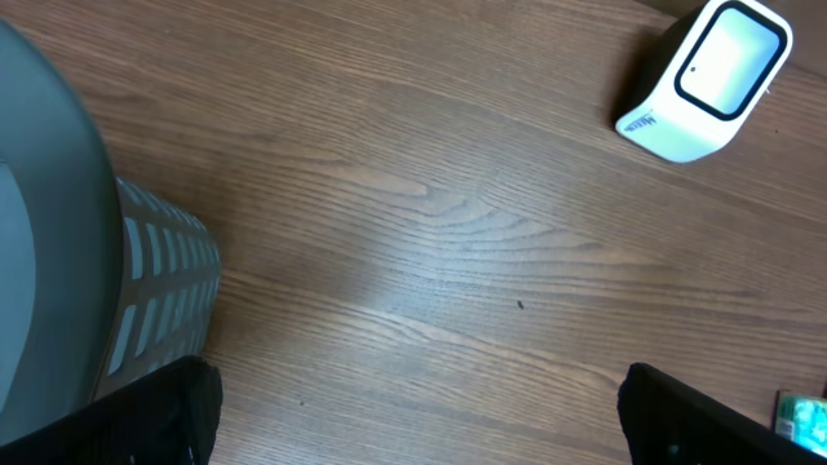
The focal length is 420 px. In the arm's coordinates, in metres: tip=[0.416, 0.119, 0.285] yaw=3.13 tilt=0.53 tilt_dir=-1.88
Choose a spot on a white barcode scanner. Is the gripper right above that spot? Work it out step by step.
White barcode scanner: pixel (721, 51)
Going straight down, the gripper lands at: (360, 285)
Gap right in the picture ≈ 0.301 m
Gap up in the picture ≈ 0.206 m
Picture right, in the arm's axes = (cos(yaw), sin(yaw)) = (cos(3.13), sin(3.13)) = (-1.000, 0.012)
Picture up, in the arm's axes = (-sin(yaw), cos(yaw)) = (-0.012, -1.000)
Move = gap right × picture right + gap up × picture up = 0.301 × (-1.000, 0.012) + 0.206 × (-0.012, -1.000) = (-0.303, -0.202) m
Target = tip + move = (0.416, 0.119) + (-0.303, -0.202) = (0.113, -0.083) m
Length of the move = √((-0.303)² + (-0.202)²) = 0.364 m
Lined up (within 0.02 m)? 0.364 ≥ 0.02, so no
